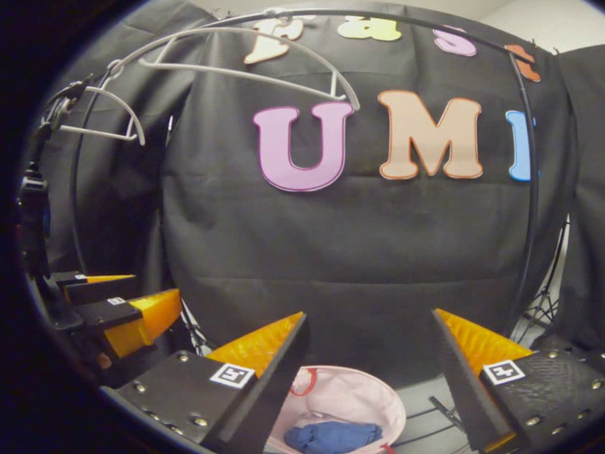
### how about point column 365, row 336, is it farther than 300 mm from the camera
yes

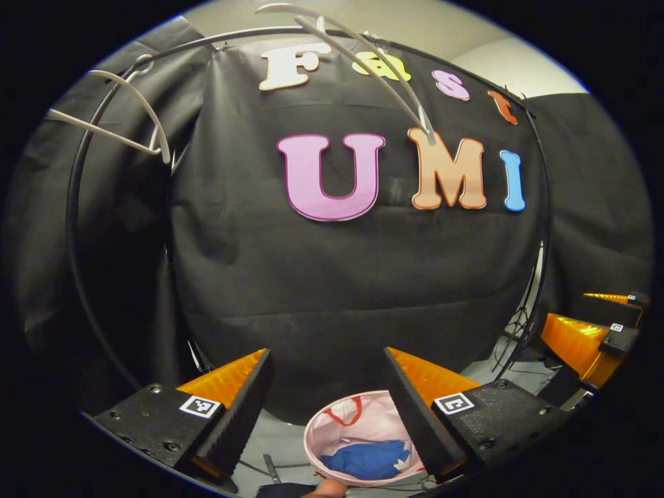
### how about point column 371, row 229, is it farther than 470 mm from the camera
yes

